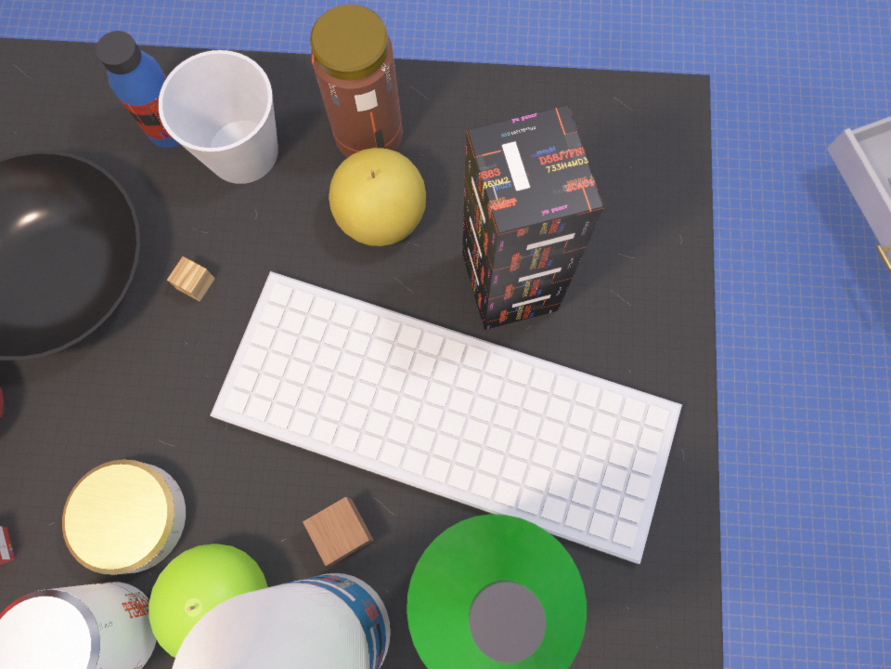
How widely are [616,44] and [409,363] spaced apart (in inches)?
56.31

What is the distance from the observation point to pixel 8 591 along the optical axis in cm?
60.8

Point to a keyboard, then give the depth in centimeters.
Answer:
[451,414], 62.3 centimeters

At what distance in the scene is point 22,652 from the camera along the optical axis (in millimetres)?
493

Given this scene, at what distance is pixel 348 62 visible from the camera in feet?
1.842

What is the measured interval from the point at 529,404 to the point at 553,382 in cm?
2.8

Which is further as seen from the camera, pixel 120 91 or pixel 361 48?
pixel 120 91

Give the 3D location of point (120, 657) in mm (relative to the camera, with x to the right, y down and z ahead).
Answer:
(-221, 219, 530)

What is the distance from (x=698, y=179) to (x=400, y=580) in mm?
427

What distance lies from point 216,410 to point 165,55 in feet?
1.137

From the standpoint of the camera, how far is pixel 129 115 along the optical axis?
71.4 cm

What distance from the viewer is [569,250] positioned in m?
0.516

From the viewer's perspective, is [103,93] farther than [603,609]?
Yes

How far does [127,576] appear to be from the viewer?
61.0 cm

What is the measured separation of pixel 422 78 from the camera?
721 mm

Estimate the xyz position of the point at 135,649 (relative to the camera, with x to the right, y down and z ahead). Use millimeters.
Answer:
(-220, 223, 554)

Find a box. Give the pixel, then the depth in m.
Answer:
(526, 214), 0.457 m

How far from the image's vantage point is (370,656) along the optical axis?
45.7 cm

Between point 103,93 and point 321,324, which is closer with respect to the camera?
point 321,324
